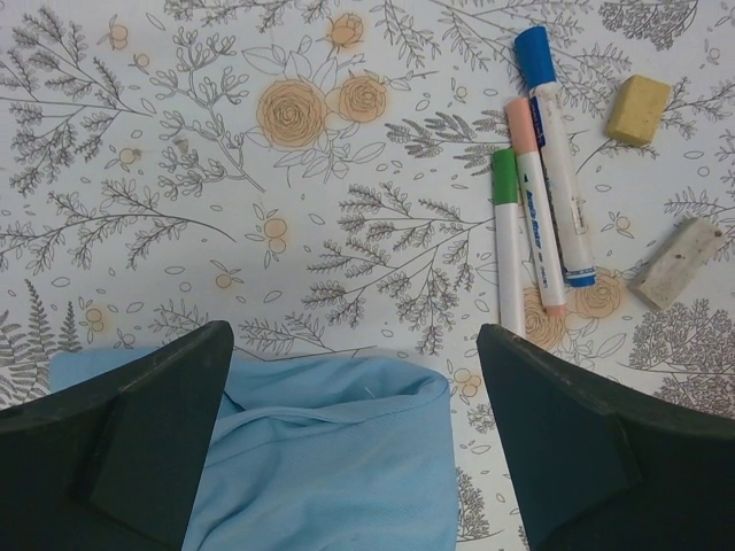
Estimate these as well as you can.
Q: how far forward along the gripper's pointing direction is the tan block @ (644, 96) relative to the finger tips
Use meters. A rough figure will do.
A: 0.15 m
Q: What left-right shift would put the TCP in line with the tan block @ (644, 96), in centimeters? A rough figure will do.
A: right: 16 cm
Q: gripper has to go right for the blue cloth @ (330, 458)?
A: no
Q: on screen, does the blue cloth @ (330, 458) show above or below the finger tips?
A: below
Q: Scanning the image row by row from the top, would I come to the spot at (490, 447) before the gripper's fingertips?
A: no
